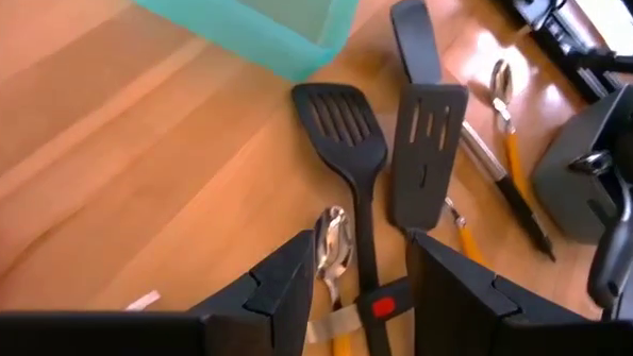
### Which is further off, the small metal spoon @ (332, 240) or the point at (560, 141)?
The point at (560, 141).

### Check whether the distance from the camera to the point at (488, 24) is below 30 cm. (yes/no)
No.

### I need to know which of the point at (615, 115) and the point at (512, 284) is farther from the camera.
The point at (615, 115).

### What's the distance to the point at (186, 101) from the camera position?
28.2 cm.

